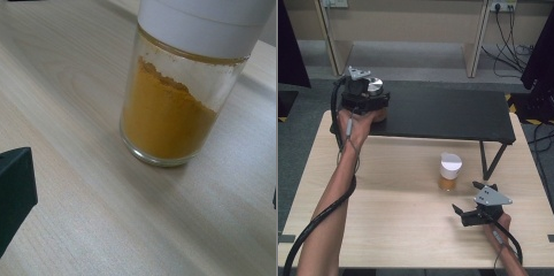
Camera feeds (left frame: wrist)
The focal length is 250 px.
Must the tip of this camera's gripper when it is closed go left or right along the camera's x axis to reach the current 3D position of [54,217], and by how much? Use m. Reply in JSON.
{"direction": "left", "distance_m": 0.043}

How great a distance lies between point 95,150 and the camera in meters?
0.144

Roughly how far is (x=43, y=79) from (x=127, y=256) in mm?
139

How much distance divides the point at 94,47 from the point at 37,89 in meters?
0.086

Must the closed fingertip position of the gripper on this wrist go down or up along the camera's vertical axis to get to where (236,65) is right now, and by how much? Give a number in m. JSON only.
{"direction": "up", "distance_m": 0.038}

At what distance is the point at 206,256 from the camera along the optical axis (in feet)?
0.365

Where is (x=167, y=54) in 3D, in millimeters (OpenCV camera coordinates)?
(12, -35, 106)

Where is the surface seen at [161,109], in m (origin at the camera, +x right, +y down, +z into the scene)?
(0.011, -0.014, 0.121)

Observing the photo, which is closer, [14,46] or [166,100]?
[166,100]

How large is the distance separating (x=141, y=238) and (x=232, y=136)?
10.4cm

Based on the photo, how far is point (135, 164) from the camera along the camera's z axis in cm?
14.2

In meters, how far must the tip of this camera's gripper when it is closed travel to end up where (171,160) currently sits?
0.031

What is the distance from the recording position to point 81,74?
198mm

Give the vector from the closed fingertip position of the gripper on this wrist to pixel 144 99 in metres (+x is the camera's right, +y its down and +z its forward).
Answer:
(-0.003, -0.025, 0.011)

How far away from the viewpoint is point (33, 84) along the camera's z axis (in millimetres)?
177

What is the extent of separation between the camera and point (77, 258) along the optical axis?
0.100 m

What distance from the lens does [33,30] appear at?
0.784 ft

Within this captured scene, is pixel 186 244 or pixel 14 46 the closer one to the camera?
pixel 186 244

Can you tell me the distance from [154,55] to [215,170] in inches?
3.13

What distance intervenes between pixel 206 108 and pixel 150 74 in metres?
0.031

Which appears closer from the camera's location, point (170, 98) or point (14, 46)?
point (170, 98)

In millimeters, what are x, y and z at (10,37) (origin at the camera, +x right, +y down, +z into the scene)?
(-114, -90, 220)

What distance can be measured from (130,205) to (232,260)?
0.052 m

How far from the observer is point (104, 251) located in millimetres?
104

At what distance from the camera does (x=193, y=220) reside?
124mm
